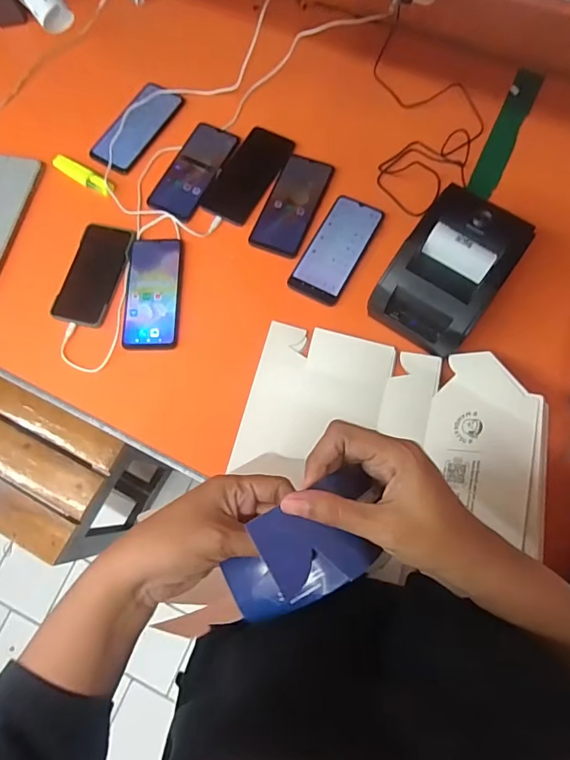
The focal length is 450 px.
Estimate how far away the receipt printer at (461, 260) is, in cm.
55.6
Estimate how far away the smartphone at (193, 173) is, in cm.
67.8
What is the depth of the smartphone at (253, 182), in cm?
67.3
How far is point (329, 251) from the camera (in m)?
0.627
